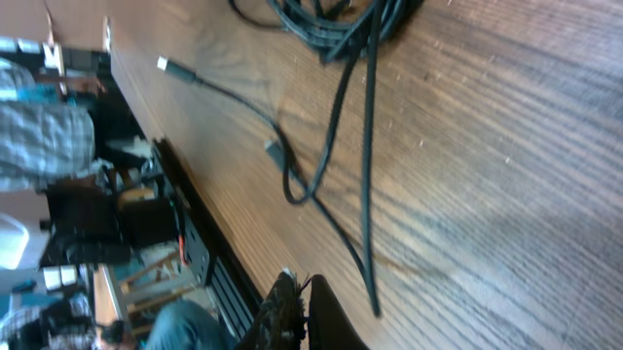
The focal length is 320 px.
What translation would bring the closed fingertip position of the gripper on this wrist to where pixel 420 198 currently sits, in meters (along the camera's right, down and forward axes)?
(0.062, -0.021, 0.080)

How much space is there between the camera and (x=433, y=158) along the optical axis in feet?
0.544

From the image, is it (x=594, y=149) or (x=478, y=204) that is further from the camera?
(x=478, y=204)

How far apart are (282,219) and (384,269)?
111 millimetres

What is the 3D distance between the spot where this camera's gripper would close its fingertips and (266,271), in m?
0.235

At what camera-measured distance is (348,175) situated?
214 mm

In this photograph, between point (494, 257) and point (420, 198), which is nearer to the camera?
point (494, 257)

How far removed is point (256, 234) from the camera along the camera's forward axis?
323 mm

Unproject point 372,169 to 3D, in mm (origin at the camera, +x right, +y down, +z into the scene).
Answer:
(40, -2, 198)

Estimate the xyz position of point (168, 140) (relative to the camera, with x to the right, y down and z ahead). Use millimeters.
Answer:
(-225, -53, 507)

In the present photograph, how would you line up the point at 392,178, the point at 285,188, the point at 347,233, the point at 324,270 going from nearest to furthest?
the point at 392,178, the point at 347,233, the point at 324,270, the point at 285,188

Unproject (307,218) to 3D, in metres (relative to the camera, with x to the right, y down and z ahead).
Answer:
(-0.001, 0.036, 0.255)

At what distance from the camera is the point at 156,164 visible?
1.546 ft

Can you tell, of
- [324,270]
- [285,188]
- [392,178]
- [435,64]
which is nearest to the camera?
[435,64]

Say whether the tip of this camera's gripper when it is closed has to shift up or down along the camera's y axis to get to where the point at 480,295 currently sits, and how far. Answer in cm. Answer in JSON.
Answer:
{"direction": "down", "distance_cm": 2.6}

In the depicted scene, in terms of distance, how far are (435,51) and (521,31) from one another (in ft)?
0.123

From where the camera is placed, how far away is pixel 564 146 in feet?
0.404

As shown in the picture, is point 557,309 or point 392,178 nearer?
point 557,309

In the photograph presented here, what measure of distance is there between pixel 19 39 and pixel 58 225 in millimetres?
582

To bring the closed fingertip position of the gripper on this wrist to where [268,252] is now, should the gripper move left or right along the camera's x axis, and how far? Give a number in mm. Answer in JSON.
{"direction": "left", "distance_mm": 39}

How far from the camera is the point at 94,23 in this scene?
2.305 feet

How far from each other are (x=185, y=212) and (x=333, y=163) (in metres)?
0.254

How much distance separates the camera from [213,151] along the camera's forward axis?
1.242 ft

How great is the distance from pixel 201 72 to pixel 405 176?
294mm

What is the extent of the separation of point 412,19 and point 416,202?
3.86 inches

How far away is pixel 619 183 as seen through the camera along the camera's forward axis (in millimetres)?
113

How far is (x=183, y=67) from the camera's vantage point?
41.7 cm
